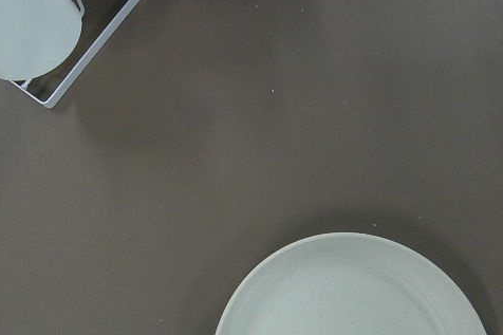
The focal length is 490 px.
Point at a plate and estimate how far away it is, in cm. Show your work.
Location: (345, 314)
Edge pixels: (223, 313), (476, 313)
Span in the image = 476 - 223 = 253 px
Actual span ≈ 18.2 cm
Depth = focal length · actual span / span in the image = 490 · 18.2 / 253 = 35.2 cm
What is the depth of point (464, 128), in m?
0.398
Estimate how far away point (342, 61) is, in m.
0.413
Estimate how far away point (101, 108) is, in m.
0.414
